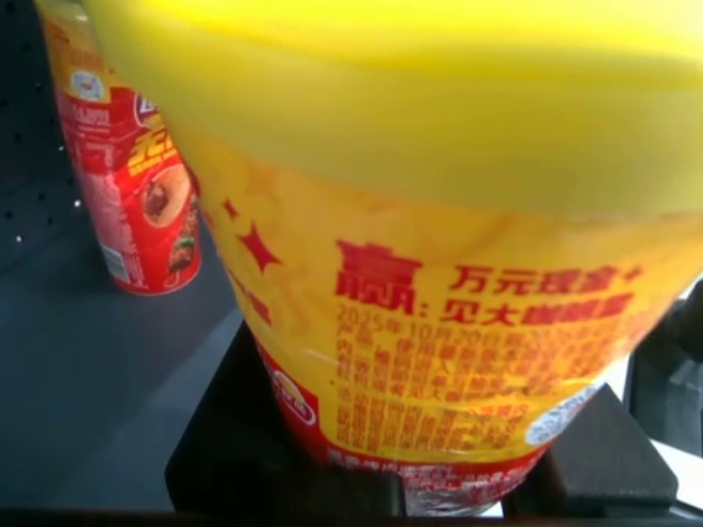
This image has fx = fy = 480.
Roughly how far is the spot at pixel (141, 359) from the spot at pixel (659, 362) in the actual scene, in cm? About 46.5 cm
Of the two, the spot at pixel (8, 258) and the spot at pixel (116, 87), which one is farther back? The spot at pixel (8, 258)
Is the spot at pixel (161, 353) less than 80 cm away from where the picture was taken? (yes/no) Yes
